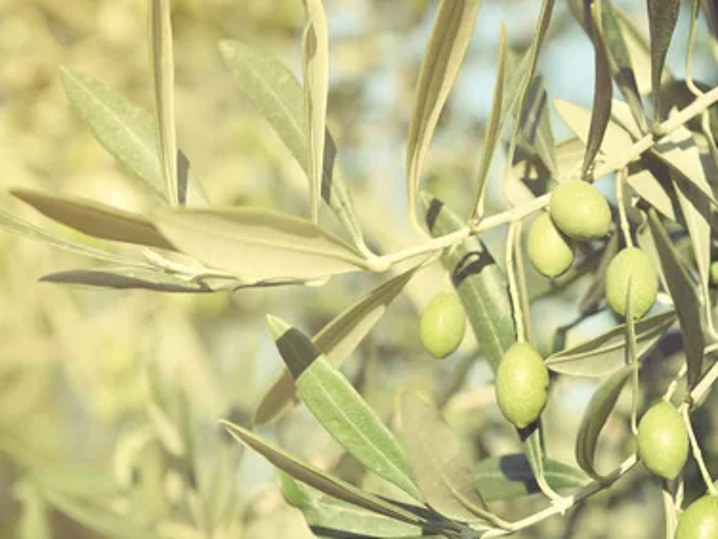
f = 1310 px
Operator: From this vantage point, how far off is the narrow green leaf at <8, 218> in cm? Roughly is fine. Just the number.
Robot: 30
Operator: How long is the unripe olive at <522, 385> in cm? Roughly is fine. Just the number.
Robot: 2
